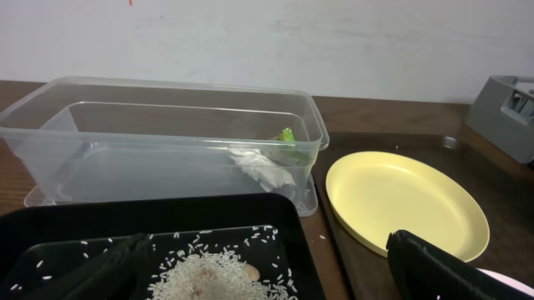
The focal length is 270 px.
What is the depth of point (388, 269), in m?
0.264
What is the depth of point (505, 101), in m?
0.480
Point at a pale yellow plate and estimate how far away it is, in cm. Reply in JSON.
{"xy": [392, 195], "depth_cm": 35.1}
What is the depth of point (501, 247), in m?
0.299
